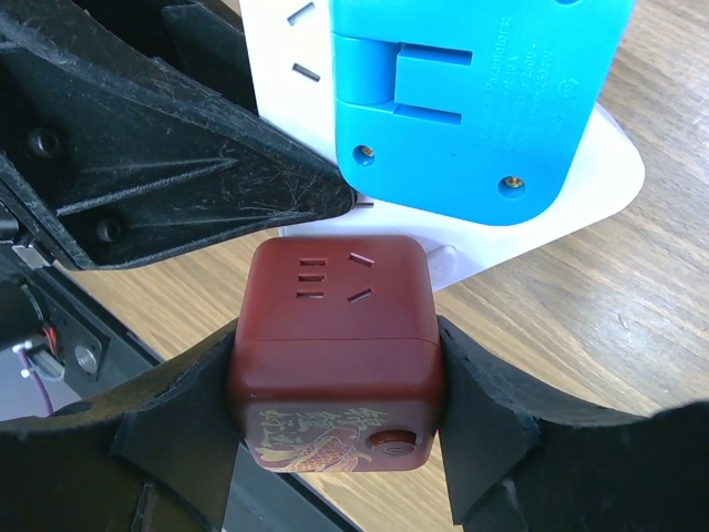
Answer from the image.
the depth at pixel [506, 406]?
Answer:
74mm.
Tell me by how much pixel [105, 343] is farther from the camera than pixel [209, 116].
Answer:
302mm.
Along the viewing direction, how far away is pixel [515, 180]?
Answer:
98mm.
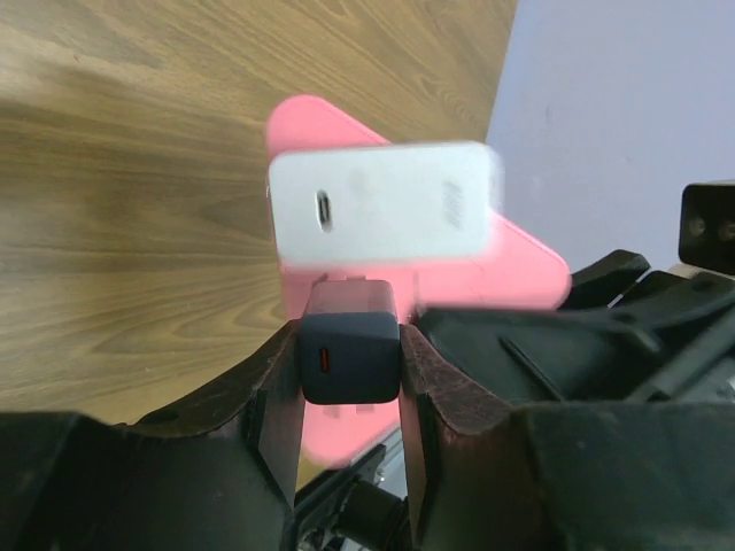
the depth at pixel [226, 408]?
Answer:
80mm.
Tell me by how much pixel [357, 332] is farther from the camera than pixel [428, 375].
Answer:
25mm.
Along the viewing direction, how far away is pixel [44, 289]?
Answer:
176mm.
